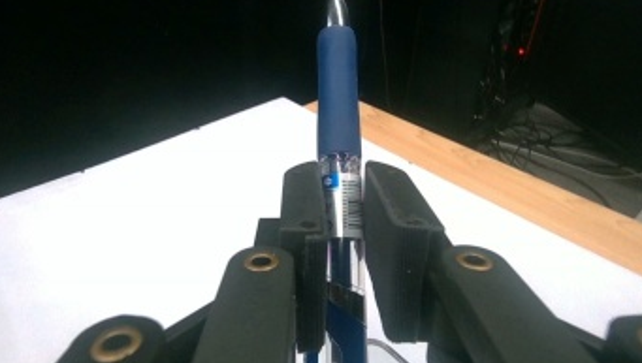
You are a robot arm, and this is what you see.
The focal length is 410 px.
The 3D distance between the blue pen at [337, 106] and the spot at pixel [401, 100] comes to 150.2 cm.
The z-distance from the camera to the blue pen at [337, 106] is 9.8 cm.
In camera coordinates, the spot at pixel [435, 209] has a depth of 35.3 cm.
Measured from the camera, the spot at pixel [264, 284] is 6.1 cm away.
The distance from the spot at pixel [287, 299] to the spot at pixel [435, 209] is 31.2 cm.
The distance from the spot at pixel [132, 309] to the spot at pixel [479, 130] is 168.0 cm.
